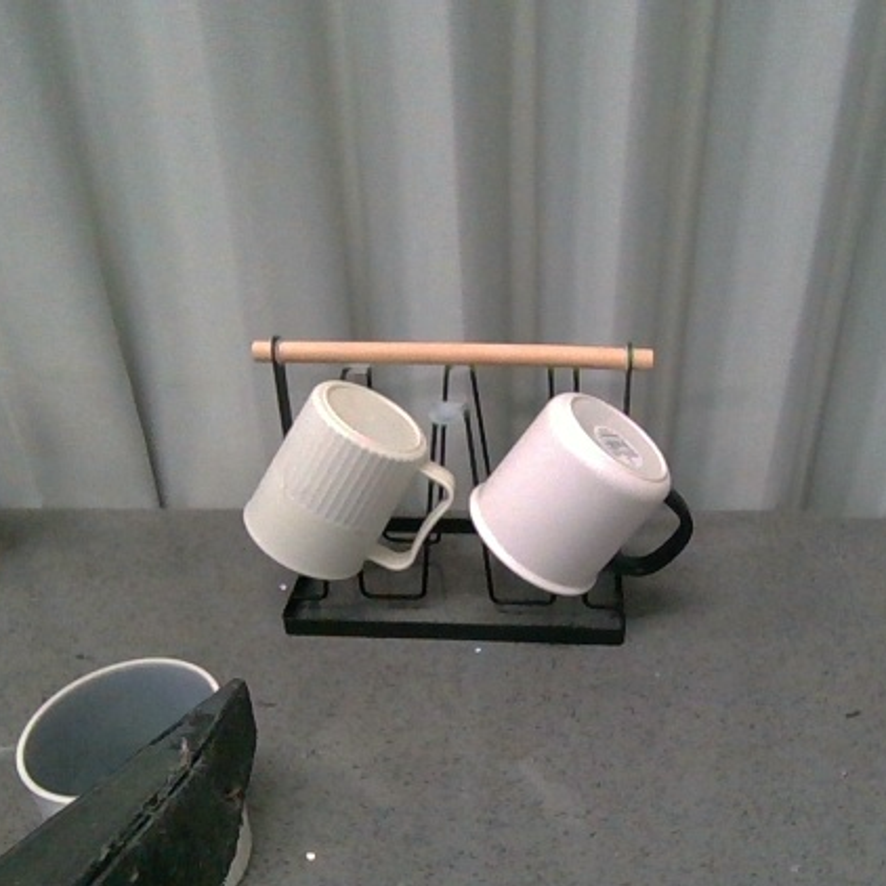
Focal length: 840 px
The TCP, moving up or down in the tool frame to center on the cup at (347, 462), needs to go 14 cm down.
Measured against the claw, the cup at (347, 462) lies left.
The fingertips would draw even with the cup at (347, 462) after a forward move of 34 cm.
